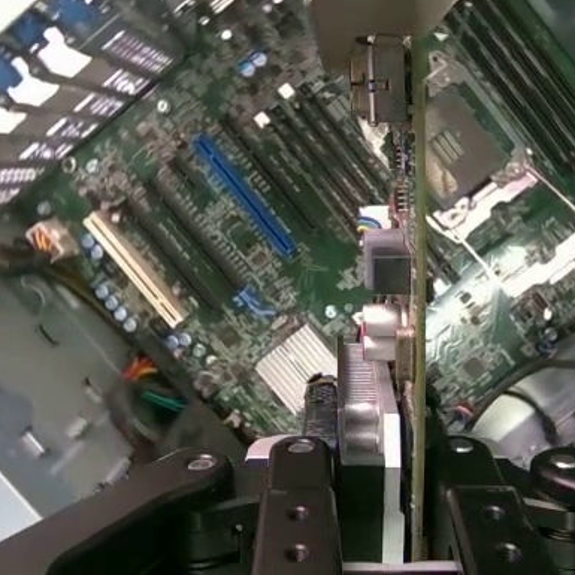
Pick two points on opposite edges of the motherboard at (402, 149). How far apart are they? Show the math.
Physical size: about 31.1 cm
Opposite edges: (146, 350), (548, 36)
Apparent size = sqrt((548 - 146)^2 + (350 - 36)^2) = 510 px
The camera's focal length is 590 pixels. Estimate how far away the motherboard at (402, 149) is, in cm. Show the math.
Depth = focal length * physical size / apparent size = 590 * 31.1 / 510 = 36.0 cm
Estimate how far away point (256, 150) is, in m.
0.362
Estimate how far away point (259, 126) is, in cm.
34.0
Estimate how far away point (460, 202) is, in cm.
36.2
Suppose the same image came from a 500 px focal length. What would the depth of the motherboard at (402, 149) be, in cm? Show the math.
Depth = focal length * physical size / apparent size = 500 * 31.1 / 510 = 30.5 cm
